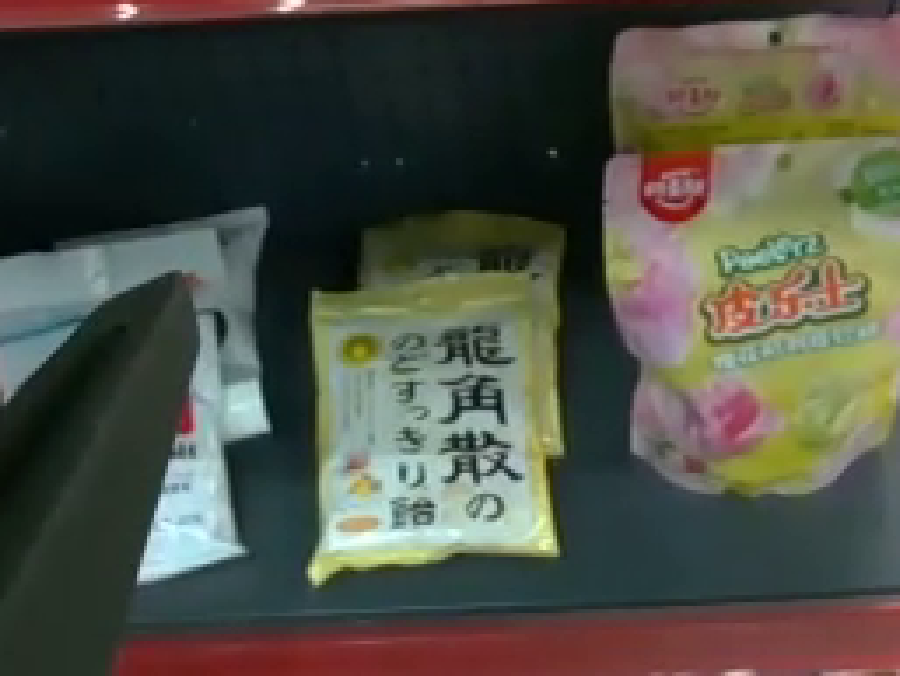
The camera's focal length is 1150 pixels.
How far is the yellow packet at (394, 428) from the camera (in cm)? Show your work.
Actual size ≈ 12.1 cm
Edge pixels: (318, 436), (530, 416)
Size in pixels = √((530 - 318)² + (436 - 416)²) = 213 px
Depth = focal length · actual size / size in pixels = 1150 · 12.1 / 213 = 65.3 cm
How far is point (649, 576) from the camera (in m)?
0.618
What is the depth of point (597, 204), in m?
0.775
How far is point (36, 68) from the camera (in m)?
0.699
